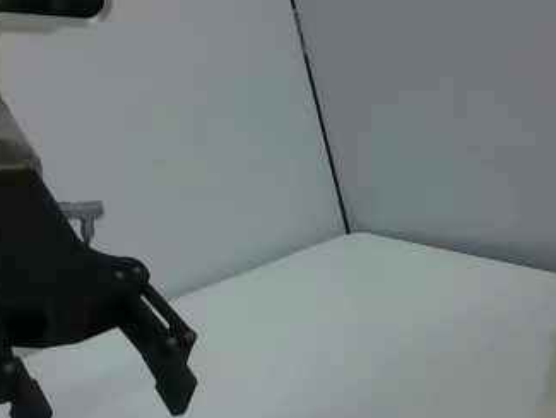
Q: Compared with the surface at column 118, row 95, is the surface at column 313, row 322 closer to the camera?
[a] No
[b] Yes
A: [b] Yes
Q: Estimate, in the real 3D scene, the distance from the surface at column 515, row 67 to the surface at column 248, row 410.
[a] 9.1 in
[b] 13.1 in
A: [b] 13.1 in
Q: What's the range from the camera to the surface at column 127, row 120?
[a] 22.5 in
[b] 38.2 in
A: [b] 38.2 in
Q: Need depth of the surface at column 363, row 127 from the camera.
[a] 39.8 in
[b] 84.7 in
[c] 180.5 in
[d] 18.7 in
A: [a] 39.8 in
